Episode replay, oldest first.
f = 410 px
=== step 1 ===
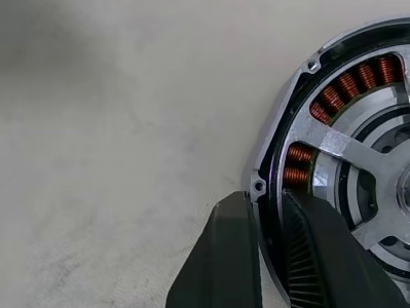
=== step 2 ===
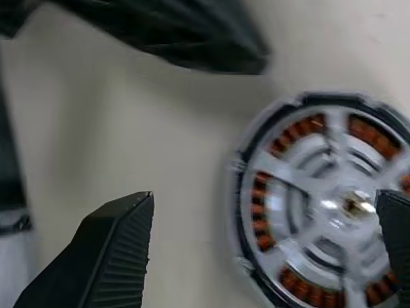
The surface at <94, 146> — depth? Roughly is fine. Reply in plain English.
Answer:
The camera is separated from the surface at <94, 146> by 16 cm.
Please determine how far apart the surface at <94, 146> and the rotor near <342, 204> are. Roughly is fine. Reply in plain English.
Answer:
A string stretched from the surface at <94, 146> to the rotor near <342, 204> would measure 10 cm.
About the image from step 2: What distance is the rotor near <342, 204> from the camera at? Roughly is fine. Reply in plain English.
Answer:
The camera is separated from the rotor near <342, 204> by 14 cm.
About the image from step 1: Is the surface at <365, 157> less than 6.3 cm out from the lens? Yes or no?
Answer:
no
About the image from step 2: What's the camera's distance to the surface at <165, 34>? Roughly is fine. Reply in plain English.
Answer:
The picture puts the surface at <165, 34> at a depth of 11 cm.
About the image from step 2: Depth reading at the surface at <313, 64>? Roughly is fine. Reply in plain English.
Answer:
The distance between the lens and the surface at <313, 64> is 18 cm.
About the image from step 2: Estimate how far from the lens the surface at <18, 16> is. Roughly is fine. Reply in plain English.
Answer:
The picture puts the surface at <18, 16> at a depth of 14 cm.
